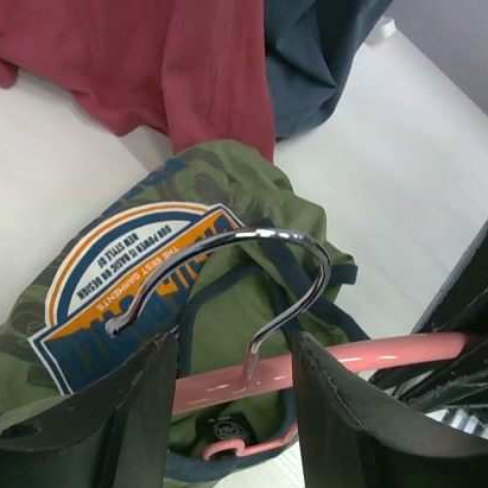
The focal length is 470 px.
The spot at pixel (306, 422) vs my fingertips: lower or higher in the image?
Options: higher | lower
lower
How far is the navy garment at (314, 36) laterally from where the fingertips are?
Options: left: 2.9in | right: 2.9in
right: 2.9in
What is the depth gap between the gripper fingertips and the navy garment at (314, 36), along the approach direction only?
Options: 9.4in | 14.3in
14.3in
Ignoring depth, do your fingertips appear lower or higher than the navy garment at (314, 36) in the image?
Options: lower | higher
lower
